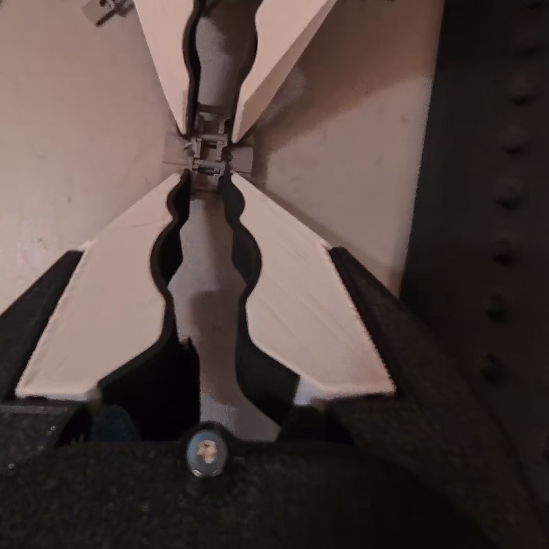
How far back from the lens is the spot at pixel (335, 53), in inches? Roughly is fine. 7 in
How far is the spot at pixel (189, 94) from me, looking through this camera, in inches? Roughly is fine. 5 in
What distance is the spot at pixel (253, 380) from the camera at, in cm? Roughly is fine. 8 cm
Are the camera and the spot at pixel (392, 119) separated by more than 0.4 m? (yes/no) no
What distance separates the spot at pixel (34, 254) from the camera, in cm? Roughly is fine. 15 cm
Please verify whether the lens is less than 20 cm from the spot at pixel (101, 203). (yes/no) yes
